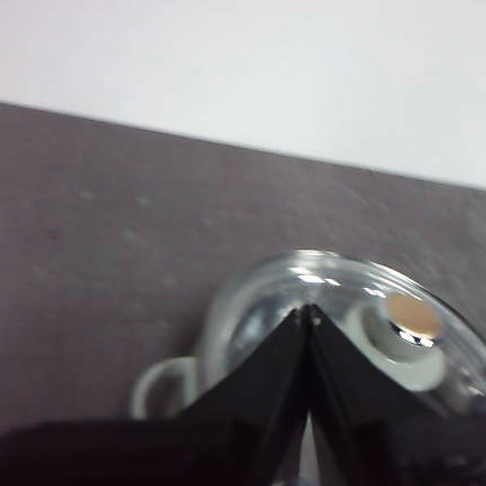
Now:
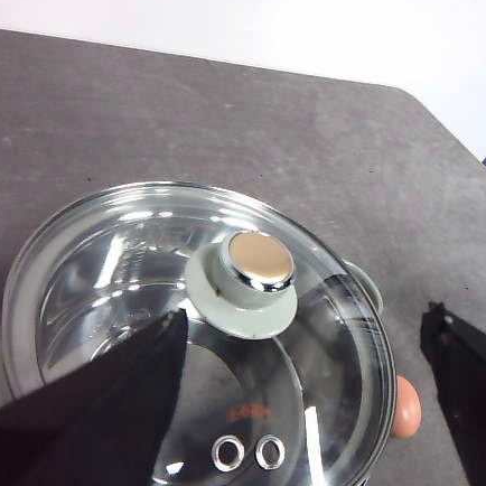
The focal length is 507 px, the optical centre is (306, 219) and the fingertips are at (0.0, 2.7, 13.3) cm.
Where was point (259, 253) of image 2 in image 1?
[412, 311]
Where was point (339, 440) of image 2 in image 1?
out of view
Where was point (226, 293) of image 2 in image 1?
[380, 344]
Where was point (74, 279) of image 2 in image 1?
[258, 325]
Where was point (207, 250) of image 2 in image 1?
[366, 307]
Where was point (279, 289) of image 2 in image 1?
[427, 347]
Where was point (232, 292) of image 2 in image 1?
[385, 342]
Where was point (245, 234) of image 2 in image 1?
[401, 296]
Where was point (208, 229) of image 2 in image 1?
[364, 299]
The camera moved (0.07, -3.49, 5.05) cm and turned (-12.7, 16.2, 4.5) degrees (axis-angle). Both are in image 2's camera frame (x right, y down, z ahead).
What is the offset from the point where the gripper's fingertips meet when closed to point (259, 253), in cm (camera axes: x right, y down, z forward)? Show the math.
In image 1: (412, 311)
Lens distortion: small
Without the rotation = (412, 311) rotated by (12.7, -16.2, -4.5) degrees = (268, 194)
Disparity in y = 194 − 253 = -59 px
Pixels from centre = 194 − 219 = -25 px
Depth = (focal length × move down − pixels from centre × move ahead) / disparity = (507 × (-3.49) − (-25) × 5.05) / (-59) = (-1769.43 − (-126.25)) / (-59) = -1643.18 / (-59) = 27.9 cm
Right of the camera = (x − centre x) × depth / focal length = (259 − 306) × 27.9 / 507 = -2.6 cm
Down from the camera = (y − centre y) × depth / focal length = (253 − 219) × 27.9 / 507 = 1.9 cm
From the fingertips = (right, down, depth) − fingertips = (-2.6, 1.9, 27.9) − (0.0, 2.7, 13.3) = (-2.6, -0.8, 14.6) cm
Would closing now pinch that exact spot? no
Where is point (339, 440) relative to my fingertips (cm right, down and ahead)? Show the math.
In image 1: out of view, so can't triangulate
Depth by eye ≈ 31.7 cm
Right of the camera = (x − centre x) × depth / focal length = (339 − 306) × 31.7 / 507 = 2.1 cm
Down from the camera = (y − centre y) × depth / focal length = (440 − 219) × 31.7 / 507 = 13.8 cm
From the fingertips = (right, down, depth) − fingertips = (2.1, 13.8, 31.7) − (0.0, 2.7, 13.3) = (2.1, 11.1, 18.4) cm
Would closing now pinch that exact spot? no
